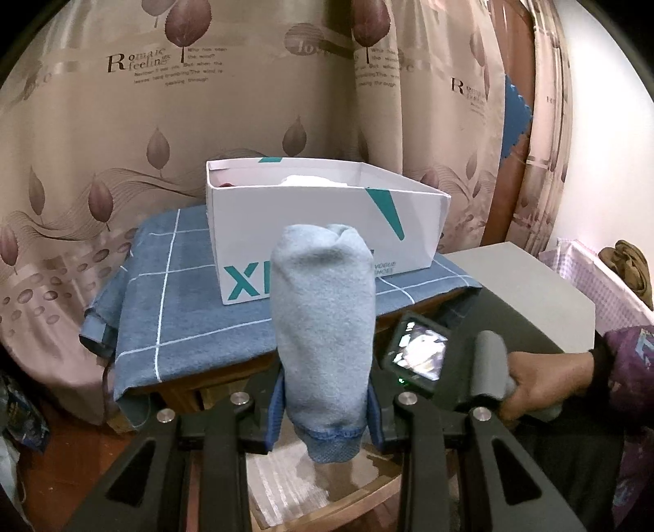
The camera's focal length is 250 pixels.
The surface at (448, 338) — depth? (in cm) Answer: 21.8 cm
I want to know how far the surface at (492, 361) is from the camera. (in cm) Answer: 17.7 cm
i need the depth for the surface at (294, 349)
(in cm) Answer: 8.9 cm
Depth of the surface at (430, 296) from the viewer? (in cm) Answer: 27.5 cm
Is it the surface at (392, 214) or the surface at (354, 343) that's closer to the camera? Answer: the surface at (354, 343)
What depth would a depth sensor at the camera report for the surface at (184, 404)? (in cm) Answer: 24.1 cm
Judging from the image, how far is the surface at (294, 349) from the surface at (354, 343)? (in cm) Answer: 2.2 cm
